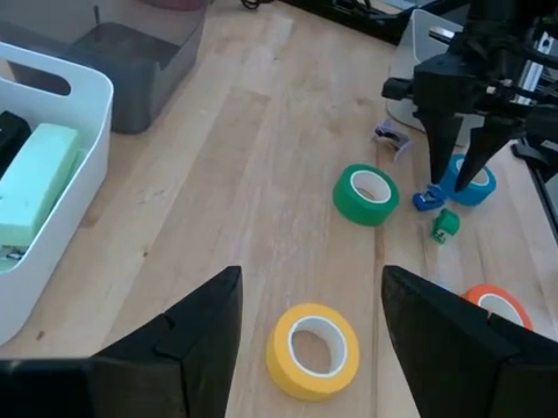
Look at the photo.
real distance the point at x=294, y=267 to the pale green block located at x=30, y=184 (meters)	0.199
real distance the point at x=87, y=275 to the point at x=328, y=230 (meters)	0.203
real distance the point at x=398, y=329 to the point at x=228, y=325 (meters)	0.042
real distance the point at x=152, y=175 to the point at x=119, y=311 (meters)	0.128
